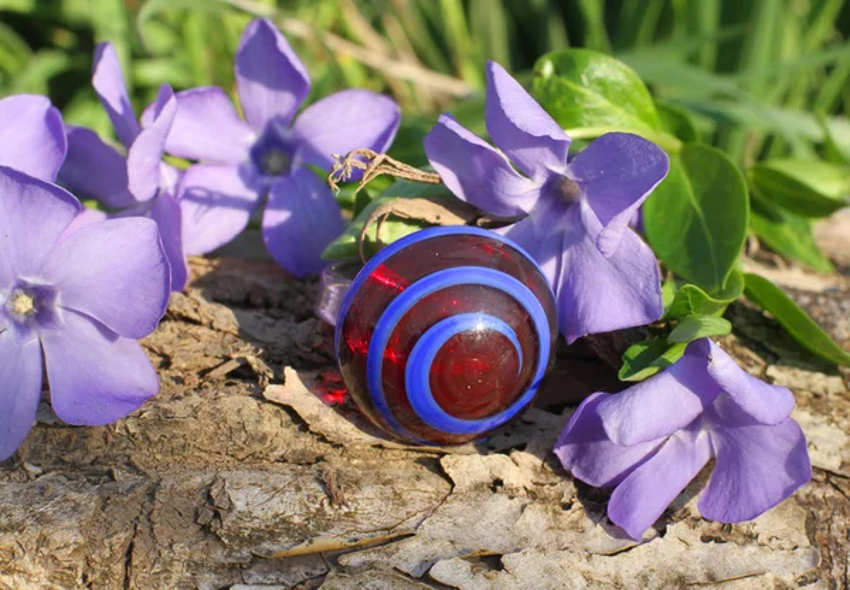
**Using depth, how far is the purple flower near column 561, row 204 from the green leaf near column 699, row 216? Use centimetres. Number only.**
1.8

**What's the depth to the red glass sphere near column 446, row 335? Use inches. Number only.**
5.2

